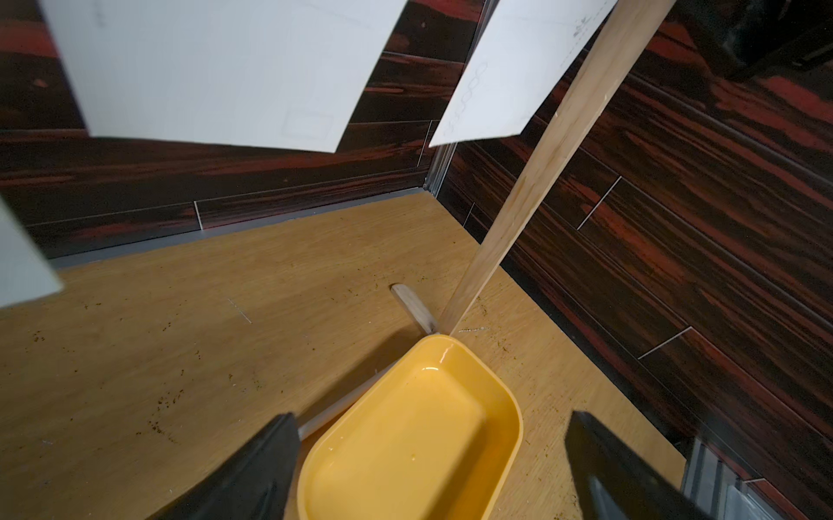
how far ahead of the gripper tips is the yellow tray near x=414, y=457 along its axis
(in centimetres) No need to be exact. That'd be 15 cm.
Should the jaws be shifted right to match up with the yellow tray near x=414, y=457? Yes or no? no
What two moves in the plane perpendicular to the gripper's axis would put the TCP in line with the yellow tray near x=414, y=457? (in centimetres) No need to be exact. Move 1 cm left and 26 cm down.
